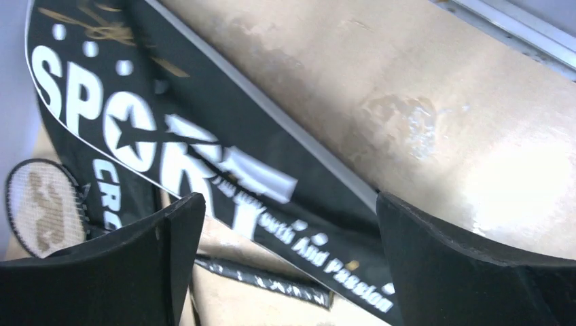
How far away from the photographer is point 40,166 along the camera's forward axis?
544 millimetres

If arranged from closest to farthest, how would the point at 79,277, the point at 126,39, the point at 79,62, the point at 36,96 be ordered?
the point at 79,277 < the point at 126,39 < the point at 79,62 < the point at 36,96

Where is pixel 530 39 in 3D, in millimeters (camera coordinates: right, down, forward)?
(190, -104, 234)

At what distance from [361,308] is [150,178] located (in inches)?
11.59

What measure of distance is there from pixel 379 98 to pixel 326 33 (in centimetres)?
8.6

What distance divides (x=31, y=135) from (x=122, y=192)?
25.3 centimetres

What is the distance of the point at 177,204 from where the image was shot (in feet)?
0.409

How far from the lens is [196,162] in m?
0.331

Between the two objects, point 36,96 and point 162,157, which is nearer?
point 162,157

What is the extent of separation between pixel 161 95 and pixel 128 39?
8.2cm

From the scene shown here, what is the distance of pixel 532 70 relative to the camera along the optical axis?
0.238 meters

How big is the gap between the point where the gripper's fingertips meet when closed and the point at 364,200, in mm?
143

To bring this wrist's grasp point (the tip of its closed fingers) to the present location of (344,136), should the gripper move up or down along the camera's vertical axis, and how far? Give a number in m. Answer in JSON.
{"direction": "up", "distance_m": 0.048}

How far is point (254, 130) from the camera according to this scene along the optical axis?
306 mm

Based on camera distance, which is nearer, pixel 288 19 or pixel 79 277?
pixel 79 277

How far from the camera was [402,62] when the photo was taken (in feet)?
0.902

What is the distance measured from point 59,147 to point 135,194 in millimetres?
184

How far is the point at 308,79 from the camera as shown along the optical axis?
0.313 meters

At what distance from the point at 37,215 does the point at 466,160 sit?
2.410ft

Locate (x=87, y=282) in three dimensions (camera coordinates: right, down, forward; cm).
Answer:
(-4.6, 2.6, 6.6)

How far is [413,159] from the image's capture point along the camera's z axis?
28.3 cm

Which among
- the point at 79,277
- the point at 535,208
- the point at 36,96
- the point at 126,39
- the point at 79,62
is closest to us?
the point at 79,277

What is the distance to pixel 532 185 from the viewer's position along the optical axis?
9.75 inches

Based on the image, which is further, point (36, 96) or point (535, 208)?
point (36, 96)

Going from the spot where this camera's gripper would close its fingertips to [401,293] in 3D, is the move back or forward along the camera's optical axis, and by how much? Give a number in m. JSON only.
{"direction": "back", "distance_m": 0.030}

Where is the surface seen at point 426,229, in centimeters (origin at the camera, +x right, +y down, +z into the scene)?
(4.3, 2.0, 9.6)

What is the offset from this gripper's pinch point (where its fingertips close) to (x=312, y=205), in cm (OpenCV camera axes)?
(2.0, 2.2, 14.3)
